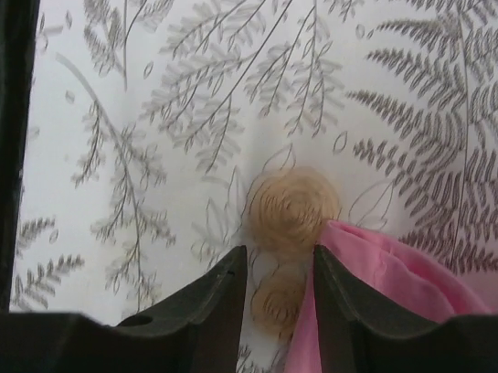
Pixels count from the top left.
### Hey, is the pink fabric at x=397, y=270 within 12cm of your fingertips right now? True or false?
True

